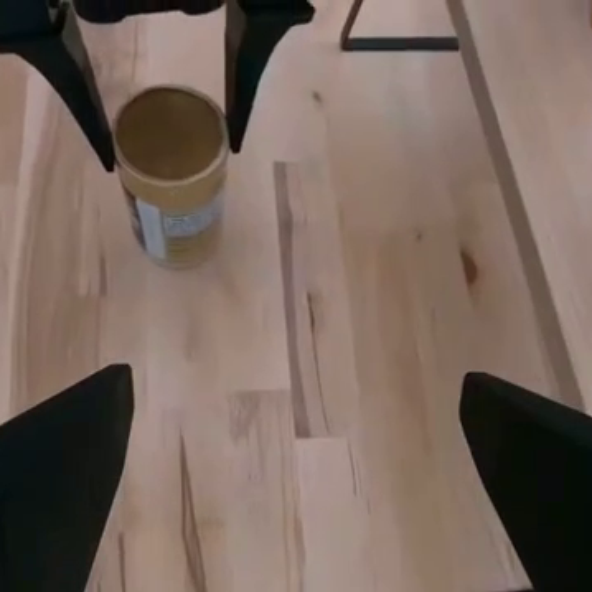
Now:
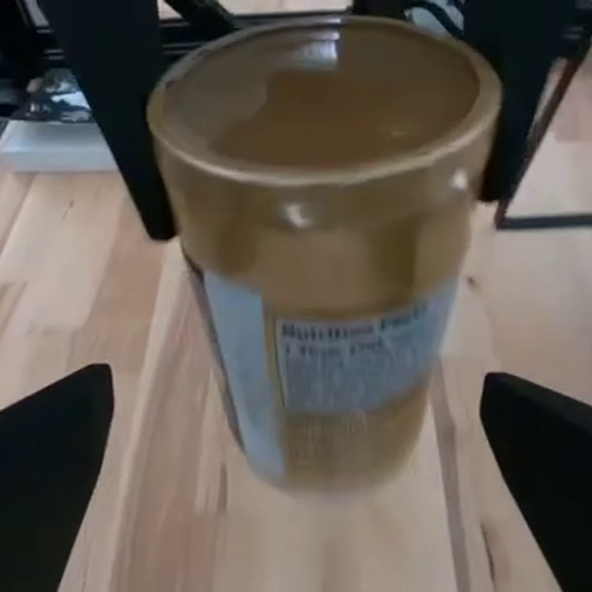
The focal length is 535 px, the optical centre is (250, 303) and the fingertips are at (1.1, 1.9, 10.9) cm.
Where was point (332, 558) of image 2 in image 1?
[194, 320]
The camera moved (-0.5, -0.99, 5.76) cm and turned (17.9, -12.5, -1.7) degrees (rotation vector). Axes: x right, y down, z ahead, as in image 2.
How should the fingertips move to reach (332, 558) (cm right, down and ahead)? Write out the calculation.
Match in image 1: (194, 320)
Lens distortion: small
Without the rotation = (194, 320) rotated by (-17.9, 12.5, 1.7) degrees = (309, 496)
Shift in y = 496 - 558 = -62 px
Pixels from centre = 496 - 303 = 193 px
Depth = (focal length * move down - pixels from centre * move ahead) / shift = (535 * (-0.99) - 193 * 5.76) / (-62) = (-529.65 - 1111.68) / (-62) = -1641.33 / (-62) = 26.5 cm
Right of the camera = (x - centre x) * depth / focal length = (332 - 250) * 26.5 / 535 = 4.1 cm
Down from the camera = (y - centre y) * depth / focal length = (558 - 303) * 26.5 / 535 = 12.6 cm
Offset = (right, down, depth) - fingertips = (4.1, 12.6, 26.5) - (1.1, 1.9, 10.9) = (3.0, 10.7, 15.6) cm
Would closing now pinch that exact spot? no
